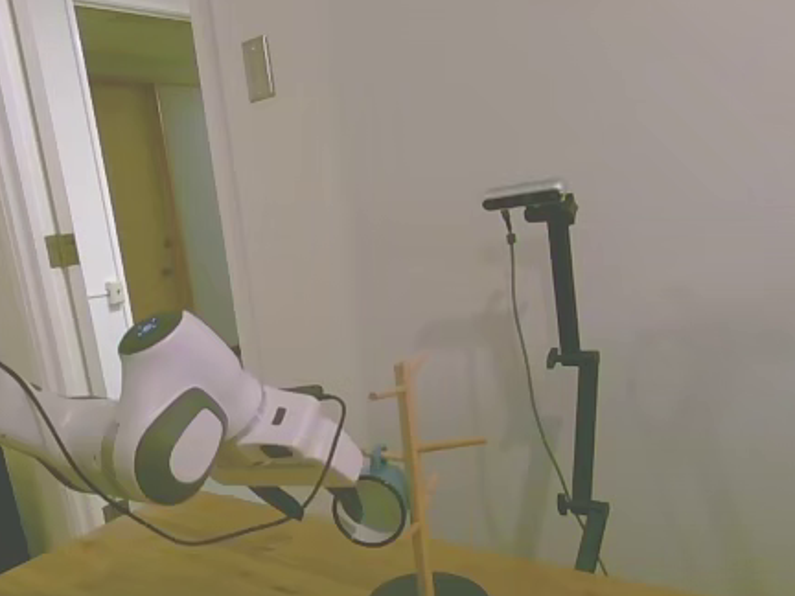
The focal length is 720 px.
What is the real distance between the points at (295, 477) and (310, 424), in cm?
9.4
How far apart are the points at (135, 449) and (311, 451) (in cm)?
18.2
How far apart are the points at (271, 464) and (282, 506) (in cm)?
11.5
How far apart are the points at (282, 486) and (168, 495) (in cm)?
25.8
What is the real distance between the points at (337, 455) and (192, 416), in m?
0.168
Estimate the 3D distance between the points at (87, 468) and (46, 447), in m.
0.044
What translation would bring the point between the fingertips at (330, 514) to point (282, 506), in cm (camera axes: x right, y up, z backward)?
-5.9, 0.9, 0.1
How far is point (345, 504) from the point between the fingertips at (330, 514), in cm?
6.7
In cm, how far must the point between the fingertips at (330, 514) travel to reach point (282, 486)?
6.8
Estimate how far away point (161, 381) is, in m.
0.641
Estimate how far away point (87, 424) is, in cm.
68.0
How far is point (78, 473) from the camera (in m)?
0.685
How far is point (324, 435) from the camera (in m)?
0.725
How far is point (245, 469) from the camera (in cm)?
80.9
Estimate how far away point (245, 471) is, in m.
0.813
